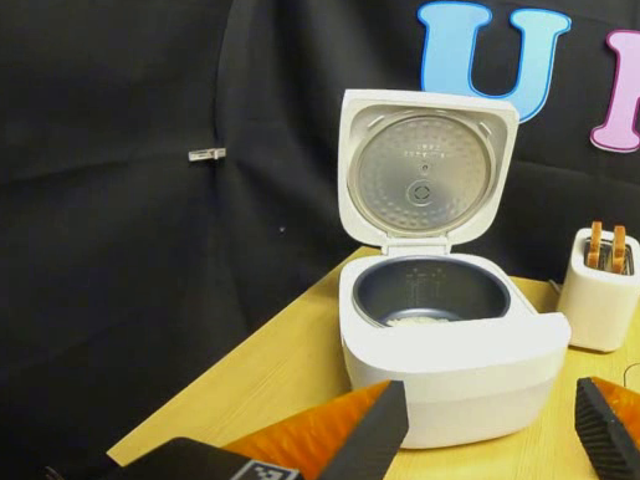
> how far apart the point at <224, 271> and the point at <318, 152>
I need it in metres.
0.479 metres
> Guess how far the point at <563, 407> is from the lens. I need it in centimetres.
40.6 centimetres
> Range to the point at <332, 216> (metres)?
0.979 metres
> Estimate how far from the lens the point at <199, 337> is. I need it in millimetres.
1088 millimetres
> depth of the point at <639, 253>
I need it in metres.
0.492 metres
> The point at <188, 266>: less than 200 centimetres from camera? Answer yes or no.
yes
